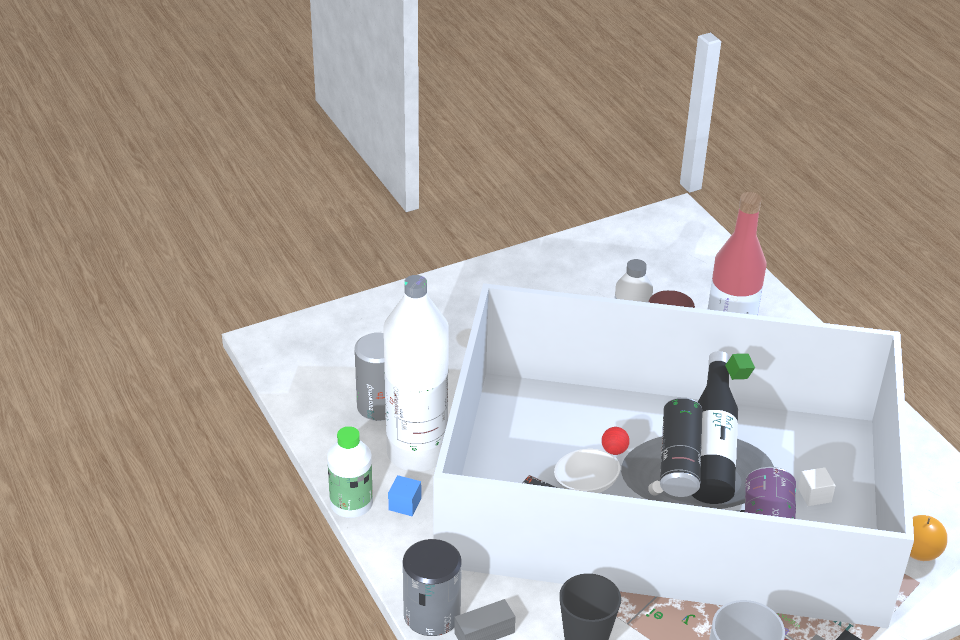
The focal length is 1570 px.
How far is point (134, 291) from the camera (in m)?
3.618
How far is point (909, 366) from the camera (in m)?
3.472
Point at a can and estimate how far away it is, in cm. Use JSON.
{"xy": [370, 376], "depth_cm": 225.4}
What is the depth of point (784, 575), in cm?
200.5
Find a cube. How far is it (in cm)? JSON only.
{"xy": [404, 495], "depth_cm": 215.2}
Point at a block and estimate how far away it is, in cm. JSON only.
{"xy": [486, 622], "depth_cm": 199.0}
